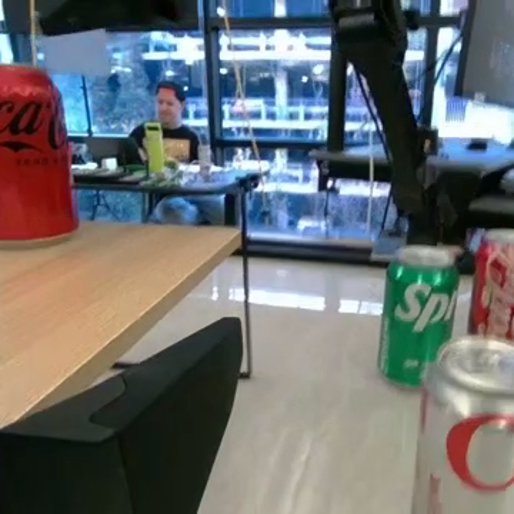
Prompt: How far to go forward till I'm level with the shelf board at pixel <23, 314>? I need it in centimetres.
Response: 9.6 centimetres.

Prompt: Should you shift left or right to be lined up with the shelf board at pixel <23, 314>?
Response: Left.

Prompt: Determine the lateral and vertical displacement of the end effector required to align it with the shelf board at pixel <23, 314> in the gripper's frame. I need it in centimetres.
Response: Left 15.3 centimetres / down 4.1 centimetres.

